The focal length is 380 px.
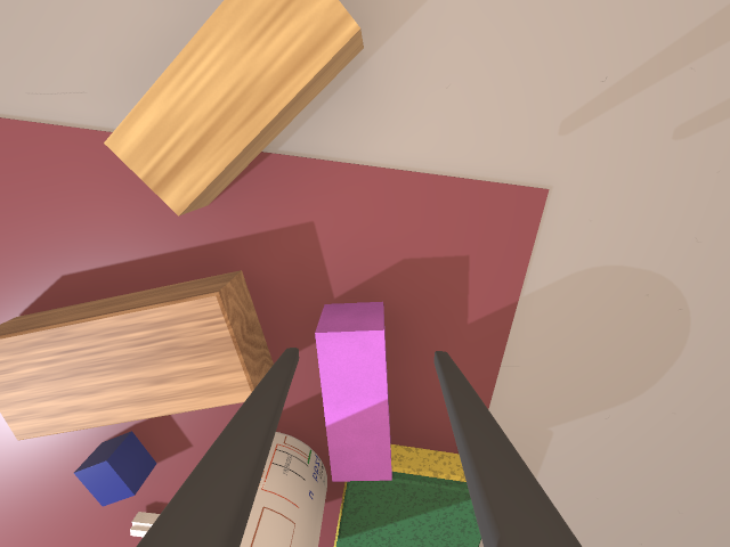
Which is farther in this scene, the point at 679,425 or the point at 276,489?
the point at 679,425

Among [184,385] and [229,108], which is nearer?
[229,108]

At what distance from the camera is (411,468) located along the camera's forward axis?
19.5cm

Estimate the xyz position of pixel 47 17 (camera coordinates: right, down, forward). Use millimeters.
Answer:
(-126, -101, 152)

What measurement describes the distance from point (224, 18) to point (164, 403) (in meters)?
0.155

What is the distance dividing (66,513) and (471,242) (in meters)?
0.291

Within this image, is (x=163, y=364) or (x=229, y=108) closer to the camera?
(x=229, y=108)

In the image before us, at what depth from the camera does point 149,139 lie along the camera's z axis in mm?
138

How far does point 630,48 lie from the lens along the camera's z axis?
149mm

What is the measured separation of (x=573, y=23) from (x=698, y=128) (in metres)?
0.068

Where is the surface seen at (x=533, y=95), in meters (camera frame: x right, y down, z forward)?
(0.068, -0.072, 0.155)

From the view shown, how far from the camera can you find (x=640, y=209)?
0.168 m

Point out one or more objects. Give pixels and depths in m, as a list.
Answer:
- block (355, 390): 0.166 m
- sponge (411, 505): 0.192 m

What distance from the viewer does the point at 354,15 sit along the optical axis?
0.148 m

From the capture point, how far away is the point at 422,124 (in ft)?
0.525

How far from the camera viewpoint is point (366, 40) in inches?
5.94

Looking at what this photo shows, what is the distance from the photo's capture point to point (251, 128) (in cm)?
13.6

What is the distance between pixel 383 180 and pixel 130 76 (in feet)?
0.369
